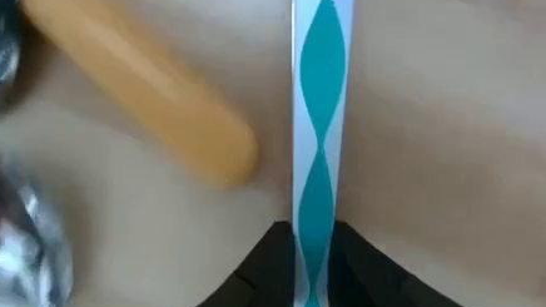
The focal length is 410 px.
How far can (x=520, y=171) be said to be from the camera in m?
0.098

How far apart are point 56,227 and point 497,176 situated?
0.348ft

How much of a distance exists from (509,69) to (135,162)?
0.093 m

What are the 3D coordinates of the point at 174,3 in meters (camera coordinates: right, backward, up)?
(-0.024, -0.098, 0.036)

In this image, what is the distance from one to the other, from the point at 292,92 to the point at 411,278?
4.7 cm

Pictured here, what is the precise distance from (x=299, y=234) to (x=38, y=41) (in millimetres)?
79

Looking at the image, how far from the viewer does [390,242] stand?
0.103 m

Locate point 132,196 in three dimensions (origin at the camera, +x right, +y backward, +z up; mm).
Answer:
(-37, -106, -11)

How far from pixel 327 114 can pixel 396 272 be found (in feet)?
0.117

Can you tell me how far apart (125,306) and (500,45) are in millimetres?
117

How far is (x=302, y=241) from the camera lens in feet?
0.311

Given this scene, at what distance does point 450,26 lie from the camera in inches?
3.74

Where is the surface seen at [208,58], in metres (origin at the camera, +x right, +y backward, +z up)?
(-0.016, -0.099, 0.023)

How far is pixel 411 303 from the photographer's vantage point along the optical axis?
0.063 m

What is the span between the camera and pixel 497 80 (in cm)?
9.6

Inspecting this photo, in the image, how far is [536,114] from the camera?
0.096 meters

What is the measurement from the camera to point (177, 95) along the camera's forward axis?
3.53 inches

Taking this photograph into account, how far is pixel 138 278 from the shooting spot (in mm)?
109
